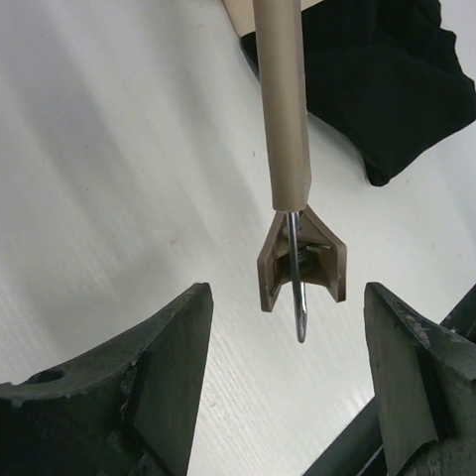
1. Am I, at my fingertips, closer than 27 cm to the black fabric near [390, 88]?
yes
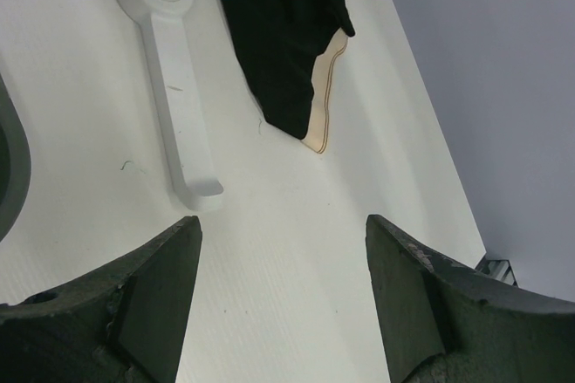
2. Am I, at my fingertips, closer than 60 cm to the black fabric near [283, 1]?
yes
